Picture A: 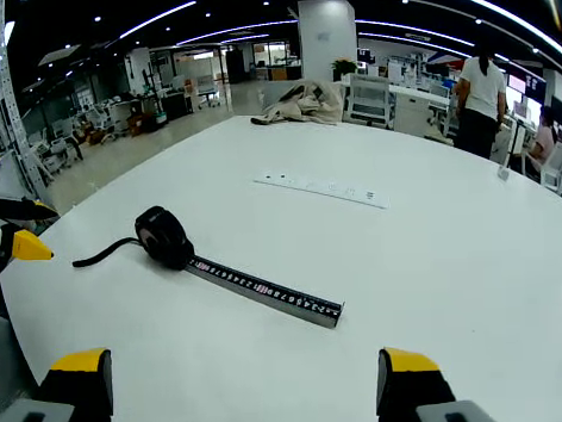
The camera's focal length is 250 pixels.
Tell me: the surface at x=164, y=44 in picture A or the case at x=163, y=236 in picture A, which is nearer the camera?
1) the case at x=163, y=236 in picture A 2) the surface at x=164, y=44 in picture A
1)

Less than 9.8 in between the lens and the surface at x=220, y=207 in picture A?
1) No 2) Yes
1)

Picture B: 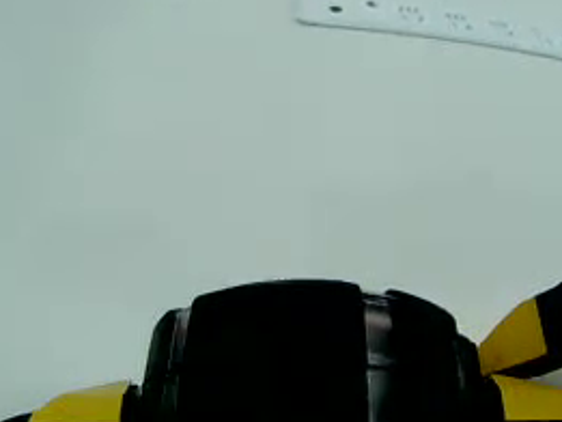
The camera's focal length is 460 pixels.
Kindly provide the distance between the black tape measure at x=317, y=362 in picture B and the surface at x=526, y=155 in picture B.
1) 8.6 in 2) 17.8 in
1)

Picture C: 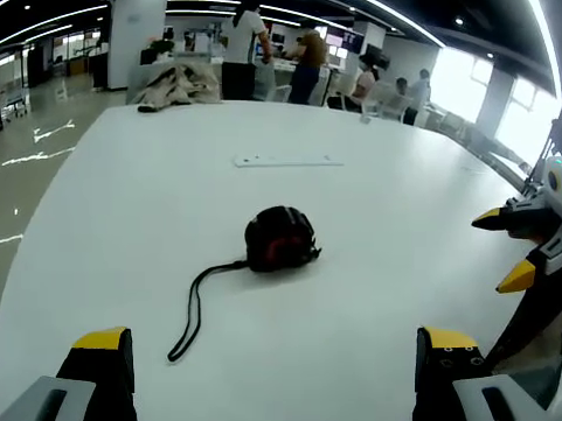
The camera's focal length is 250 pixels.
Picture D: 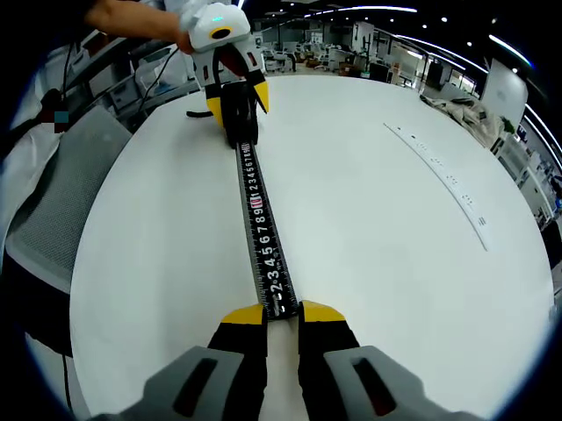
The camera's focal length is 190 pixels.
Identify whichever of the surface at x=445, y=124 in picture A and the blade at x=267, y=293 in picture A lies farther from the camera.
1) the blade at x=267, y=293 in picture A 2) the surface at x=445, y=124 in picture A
2)

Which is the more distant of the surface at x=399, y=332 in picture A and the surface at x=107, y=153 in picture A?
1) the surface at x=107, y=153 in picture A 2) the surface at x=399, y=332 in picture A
1)

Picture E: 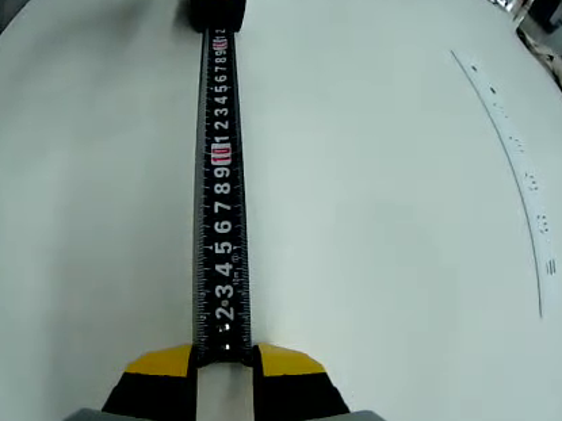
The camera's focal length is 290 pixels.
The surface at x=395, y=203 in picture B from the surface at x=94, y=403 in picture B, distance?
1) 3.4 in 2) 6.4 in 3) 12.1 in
2)

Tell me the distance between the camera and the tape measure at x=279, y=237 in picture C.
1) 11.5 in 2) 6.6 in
1)

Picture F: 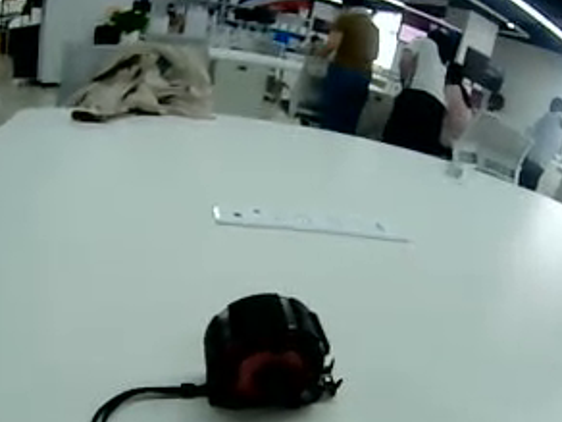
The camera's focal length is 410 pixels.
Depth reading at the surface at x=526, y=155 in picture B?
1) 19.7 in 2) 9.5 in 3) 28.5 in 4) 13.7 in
2)

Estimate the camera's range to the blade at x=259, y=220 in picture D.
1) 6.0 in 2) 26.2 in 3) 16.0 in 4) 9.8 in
1)

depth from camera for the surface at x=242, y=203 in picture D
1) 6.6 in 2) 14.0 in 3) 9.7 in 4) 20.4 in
1)

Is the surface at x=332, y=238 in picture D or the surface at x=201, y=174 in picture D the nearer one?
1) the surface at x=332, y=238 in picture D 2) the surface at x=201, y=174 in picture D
1)

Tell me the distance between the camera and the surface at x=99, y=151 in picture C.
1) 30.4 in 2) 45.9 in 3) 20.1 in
3)

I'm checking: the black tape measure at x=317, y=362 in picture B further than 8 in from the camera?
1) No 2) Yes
1)

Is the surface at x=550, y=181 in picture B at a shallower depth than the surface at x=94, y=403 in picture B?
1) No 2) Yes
1)

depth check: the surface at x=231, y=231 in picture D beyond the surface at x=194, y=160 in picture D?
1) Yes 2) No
2)

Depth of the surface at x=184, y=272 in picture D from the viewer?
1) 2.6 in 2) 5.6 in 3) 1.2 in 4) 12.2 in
2)

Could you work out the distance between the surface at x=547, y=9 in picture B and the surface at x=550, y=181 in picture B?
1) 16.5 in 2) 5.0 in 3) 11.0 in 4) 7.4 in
3)

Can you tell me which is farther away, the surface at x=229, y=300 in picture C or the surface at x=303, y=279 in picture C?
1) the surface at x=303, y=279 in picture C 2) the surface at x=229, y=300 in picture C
1)

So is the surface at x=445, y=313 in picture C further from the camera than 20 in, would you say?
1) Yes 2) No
2)

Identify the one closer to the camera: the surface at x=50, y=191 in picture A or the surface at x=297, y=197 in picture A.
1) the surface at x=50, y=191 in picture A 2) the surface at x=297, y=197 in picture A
2)

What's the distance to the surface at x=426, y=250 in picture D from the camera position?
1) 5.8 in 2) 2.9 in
1)

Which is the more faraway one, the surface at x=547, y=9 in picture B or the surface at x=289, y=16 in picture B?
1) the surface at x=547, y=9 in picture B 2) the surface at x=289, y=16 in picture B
1)

